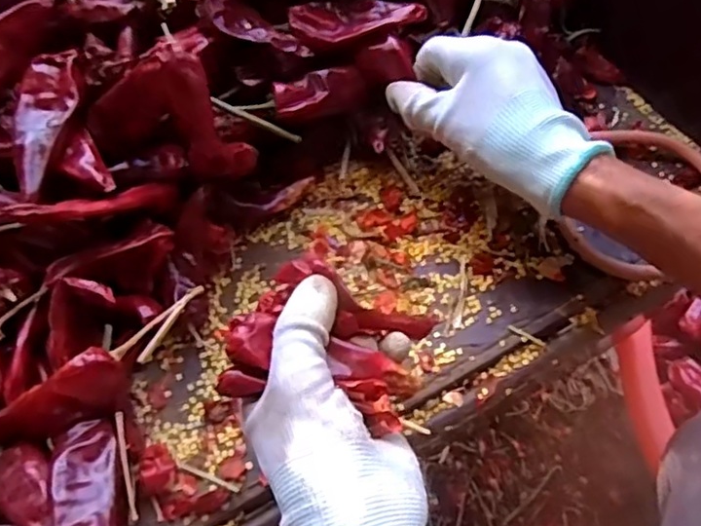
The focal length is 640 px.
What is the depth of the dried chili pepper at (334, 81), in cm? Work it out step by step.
Edge pixels: (275, 112), (412, 55)
Actual size ≈ 9.6 cm
Size in pixels = √((412 − 275)² + (112 − 55)²) = 148 px
Distance = focal length × actual size / size in pixels = 640 × 9.6 / 148 = 41.5 cm
